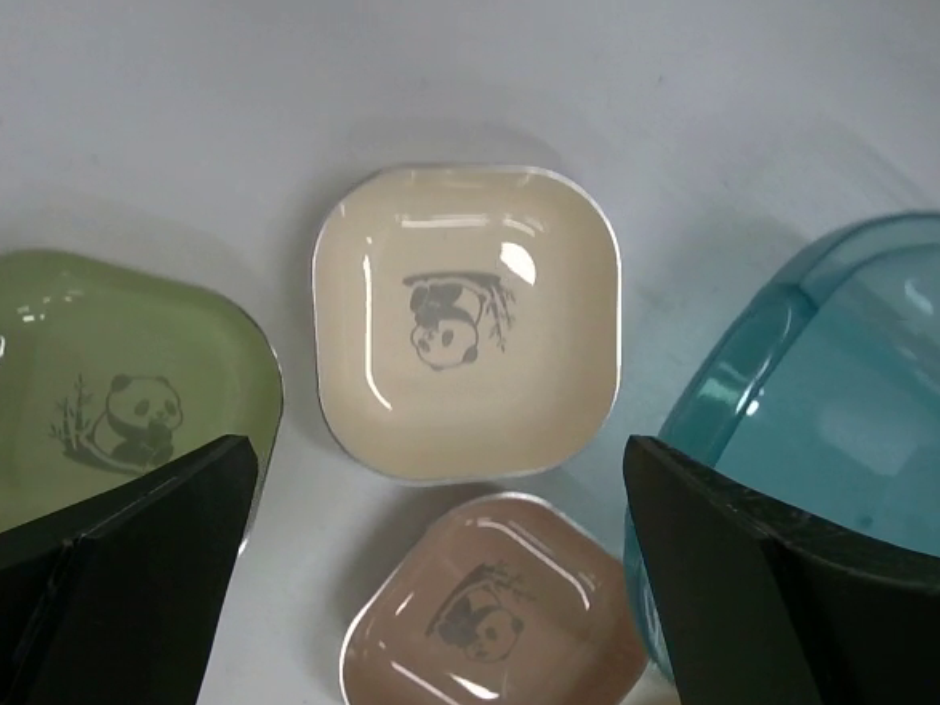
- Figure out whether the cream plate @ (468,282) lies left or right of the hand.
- Right
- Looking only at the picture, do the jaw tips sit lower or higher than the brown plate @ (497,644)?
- Higher
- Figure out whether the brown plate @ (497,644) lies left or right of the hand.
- Right
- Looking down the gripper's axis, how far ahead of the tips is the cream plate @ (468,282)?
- About 15.8 centimeters
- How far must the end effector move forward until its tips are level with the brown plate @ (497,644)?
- About 2.2 centimeters
